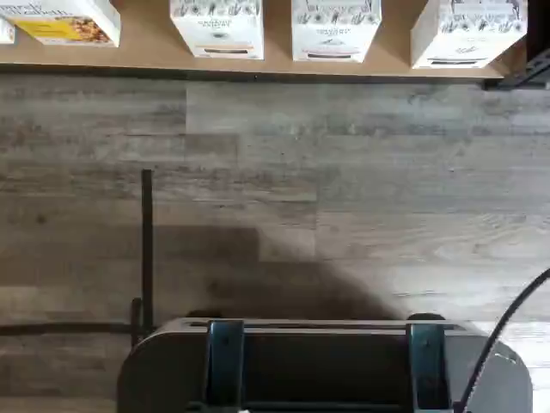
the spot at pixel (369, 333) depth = 23.4 inches
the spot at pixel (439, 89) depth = 37.7 inches
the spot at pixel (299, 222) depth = 37.8 inches
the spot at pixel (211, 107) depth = 38.1 inches
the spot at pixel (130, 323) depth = 38.1 inches
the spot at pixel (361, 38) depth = 30.0 inches
